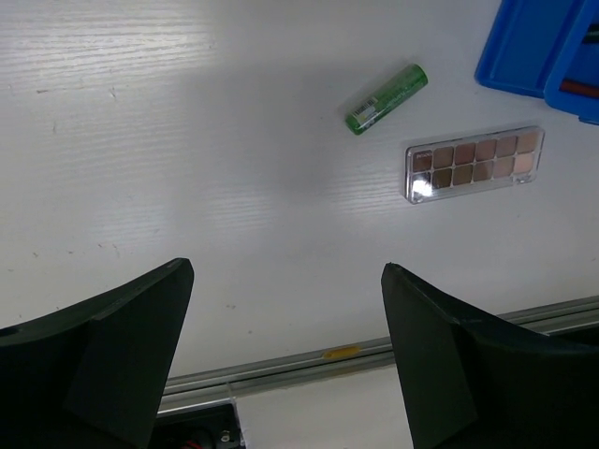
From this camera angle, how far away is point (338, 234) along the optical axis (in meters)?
0.348

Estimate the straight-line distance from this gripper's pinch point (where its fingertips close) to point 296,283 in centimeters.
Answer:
22.1

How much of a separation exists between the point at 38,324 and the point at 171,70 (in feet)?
0.748

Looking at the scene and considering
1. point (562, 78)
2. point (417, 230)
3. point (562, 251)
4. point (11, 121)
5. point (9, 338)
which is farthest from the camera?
point (562, 251)

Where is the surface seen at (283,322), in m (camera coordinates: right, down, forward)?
(-0.017, 0.099, 0.387)

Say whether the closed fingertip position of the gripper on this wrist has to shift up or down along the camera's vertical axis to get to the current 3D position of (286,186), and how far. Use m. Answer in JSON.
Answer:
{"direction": "up", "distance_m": 0.052}

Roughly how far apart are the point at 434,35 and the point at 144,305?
288 mm

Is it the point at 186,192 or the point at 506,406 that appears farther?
the point at 186,192

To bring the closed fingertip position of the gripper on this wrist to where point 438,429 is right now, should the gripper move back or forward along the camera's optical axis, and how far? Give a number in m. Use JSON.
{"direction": "back", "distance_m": 0.054}

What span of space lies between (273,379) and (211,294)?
0.476 ft

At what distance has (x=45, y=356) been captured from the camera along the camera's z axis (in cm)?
6.0

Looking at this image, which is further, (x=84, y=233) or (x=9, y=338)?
(x=84, y=233)

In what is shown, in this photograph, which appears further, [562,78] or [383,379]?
[383,379]

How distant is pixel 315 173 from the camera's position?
0.316 m

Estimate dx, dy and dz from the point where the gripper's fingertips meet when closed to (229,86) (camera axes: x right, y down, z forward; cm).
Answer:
(-4.6, -12.1, 12.2)

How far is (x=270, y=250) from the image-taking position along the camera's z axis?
0.343m

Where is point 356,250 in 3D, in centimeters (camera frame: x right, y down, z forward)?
(5.5, 2.2, 36.1)

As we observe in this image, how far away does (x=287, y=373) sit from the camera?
1.409 feet

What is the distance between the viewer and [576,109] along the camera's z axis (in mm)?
238

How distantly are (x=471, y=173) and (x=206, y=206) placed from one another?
0.242m

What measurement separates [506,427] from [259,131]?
0.259m

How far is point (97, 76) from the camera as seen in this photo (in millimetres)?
253

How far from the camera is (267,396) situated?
427mm

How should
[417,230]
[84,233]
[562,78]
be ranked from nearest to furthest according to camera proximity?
[562,78] < [84,233] < [417,230]

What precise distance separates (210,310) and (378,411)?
0.279 metres

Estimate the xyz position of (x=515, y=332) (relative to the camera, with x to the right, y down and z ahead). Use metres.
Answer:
(0.048, 0.023, 0.081)

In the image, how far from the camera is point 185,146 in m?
0.286
